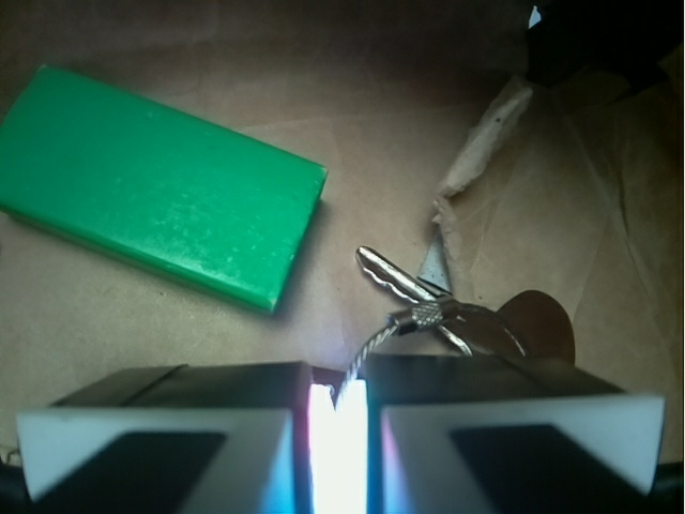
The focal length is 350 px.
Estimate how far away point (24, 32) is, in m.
0.067
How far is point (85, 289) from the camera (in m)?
0.067
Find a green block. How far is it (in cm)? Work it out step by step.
Pixel: (156, 182)
Endpoints: (123, 259), (179, 111)
Apparent size = sqrt((179 - 123)^2 + (259 - 111)^2) = 158 px
Real size: about 2.9 cm
Distance from the camera = focal length * real size / apparent size = 350 * 2.9 / 158 = 6.4 cm
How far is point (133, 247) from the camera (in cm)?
5.8
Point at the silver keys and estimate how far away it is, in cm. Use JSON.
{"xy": [451, 315], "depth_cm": 7.7}
